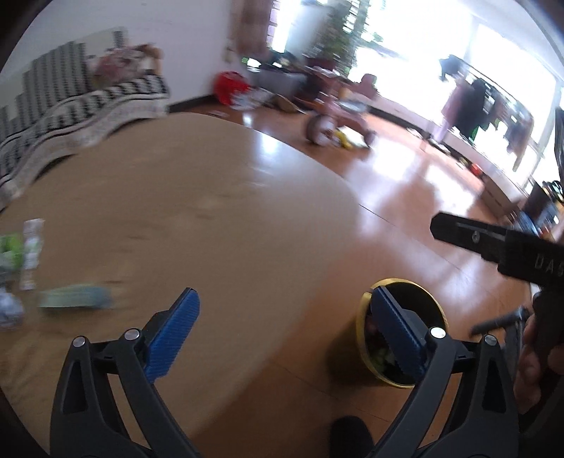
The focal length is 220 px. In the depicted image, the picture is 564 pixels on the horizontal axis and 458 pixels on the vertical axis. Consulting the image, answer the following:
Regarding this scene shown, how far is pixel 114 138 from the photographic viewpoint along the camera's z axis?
334mm

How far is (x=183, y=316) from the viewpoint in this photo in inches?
3.40

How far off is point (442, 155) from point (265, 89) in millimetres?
2389

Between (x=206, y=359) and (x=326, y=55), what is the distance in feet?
8.016

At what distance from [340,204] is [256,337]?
190mm

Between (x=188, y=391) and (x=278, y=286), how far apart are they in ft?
0.376

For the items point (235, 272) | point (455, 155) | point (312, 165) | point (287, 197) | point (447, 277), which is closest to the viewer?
point (235, 272)

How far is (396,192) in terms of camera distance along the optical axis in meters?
1.181

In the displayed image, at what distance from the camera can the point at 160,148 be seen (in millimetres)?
314

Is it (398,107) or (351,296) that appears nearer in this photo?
(351,296)

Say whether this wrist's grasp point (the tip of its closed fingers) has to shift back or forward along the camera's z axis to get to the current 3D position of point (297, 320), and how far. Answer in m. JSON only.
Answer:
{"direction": "forward", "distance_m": 0.031}

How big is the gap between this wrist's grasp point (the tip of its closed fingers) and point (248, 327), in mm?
52

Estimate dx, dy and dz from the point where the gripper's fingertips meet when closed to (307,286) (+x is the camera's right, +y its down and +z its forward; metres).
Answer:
(0.022, 0.016, 0.053)

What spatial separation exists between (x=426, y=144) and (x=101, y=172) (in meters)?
3.104

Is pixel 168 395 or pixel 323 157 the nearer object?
pixel 168 395

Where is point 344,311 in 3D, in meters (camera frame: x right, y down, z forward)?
(0.193, 0.264, 0.628)

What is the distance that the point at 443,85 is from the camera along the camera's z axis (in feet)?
5.601

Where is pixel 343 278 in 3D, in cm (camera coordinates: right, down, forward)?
(20.8, 17.2, 71.6)

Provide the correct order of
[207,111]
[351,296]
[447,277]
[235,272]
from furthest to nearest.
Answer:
[207,111] > [447,277] > [351,296] > [235,272]

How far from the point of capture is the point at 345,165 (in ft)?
4.222

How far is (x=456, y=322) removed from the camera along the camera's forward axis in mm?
617

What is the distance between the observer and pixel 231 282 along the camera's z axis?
0.175 meters

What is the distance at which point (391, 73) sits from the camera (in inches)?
81.75

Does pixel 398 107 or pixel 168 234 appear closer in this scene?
pixel 168 234

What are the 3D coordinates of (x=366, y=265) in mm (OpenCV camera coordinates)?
(315, 140, 769)

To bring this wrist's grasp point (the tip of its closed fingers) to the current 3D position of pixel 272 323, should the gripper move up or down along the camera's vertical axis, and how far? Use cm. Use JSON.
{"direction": "down", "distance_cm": 3.9}

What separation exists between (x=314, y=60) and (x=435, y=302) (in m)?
2.305
